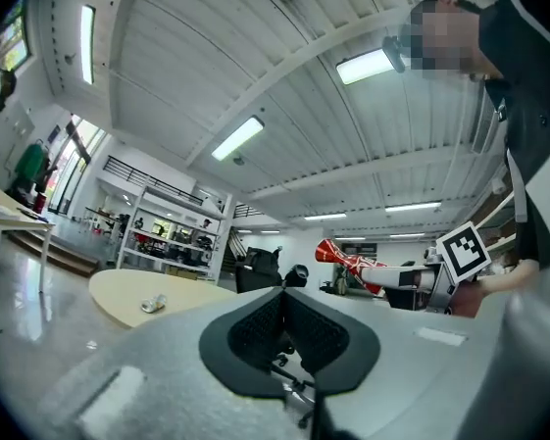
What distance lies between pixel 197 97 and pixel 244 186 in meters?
2.43

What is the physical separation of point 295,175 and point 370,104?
1880 millimetres

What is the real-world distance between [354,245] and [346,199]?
296.7 cm

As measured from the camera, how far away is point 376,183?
2487 millimetres

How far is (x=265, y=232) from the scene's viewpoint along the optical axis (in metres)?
6.14

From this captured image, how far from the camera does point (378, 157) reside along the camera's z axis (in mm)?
1918

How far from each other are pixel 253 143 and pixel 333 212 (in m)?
3.06

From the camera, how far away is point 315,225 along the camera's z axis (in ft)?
16.72

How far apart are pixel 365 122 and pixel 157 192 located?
355.9 cm

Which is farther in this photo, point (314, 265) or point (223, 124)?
point (314, 265)

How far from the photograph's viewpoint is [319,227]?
16.710ft

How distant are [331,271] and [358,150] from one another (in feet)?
12.51

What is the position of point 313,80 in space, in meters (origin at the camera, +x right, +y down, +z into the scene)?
(0.390, -1.461, 1.157)

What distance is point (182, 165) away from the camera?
289.7cm

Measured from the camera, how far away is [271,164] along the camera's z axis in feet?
8.90

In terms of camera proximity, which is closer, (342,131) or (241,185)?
(342,131)

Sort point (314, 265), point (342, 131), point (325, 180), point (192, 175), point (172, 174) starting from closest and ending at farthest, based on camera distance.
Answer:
1. point (342, 131)
2. point (325, 180)
3. point (192, 175)
4. point (314, 265)
5. point (172, 174)

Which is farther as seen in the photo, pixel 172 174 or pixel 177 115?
pixel 172 174

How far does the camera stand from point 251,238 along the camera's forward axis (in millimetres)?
6397

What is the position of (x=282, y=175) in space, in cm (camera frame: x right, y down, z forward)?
(16.3, -93.1, 301.9)

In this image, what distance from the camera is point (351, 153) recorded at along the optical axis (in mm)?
2018

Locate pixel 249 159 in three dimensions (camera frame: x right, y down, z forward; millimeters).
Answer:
(-494, -1164, 2682)

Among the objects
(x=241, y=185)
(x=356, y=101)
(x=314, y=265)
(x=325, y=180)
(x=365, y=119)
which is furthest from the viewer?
(x=314, y=265)
